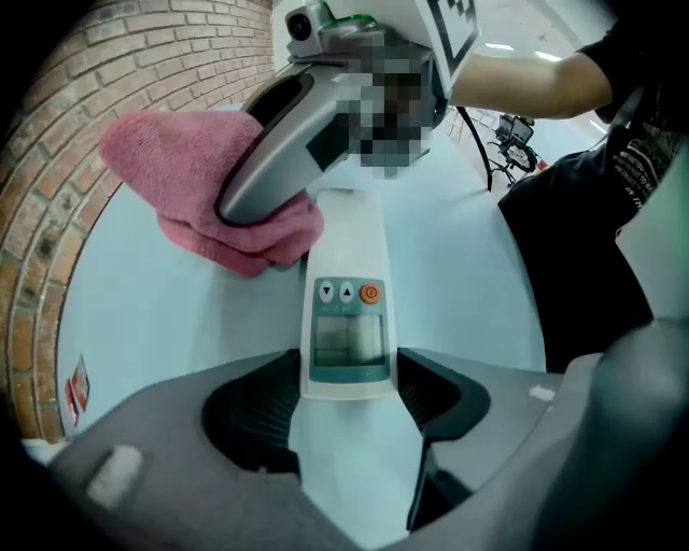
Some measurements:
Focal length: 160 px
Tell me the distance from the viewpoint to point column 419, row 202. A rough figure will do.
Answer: 16 cm
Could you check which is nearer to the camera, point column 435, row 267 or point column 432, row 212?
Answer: point column 435, row 267
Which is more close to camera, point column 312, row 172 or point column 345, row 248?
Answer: point column 312, row 172
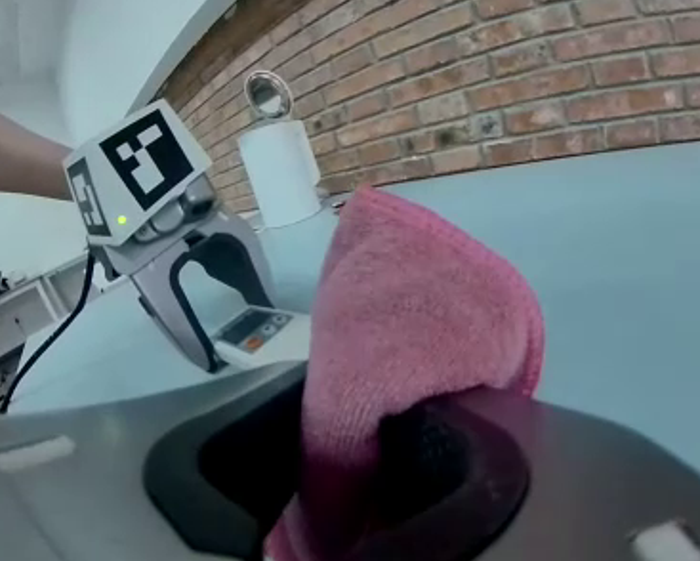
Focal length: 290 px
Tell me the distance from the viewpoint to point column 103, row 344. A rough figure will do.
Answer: 32 cm
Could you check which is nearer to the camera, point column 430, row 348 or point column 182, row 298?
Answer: point column 430, row 348
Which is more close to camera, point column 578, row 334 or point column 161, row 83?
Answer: point column 578, row 334
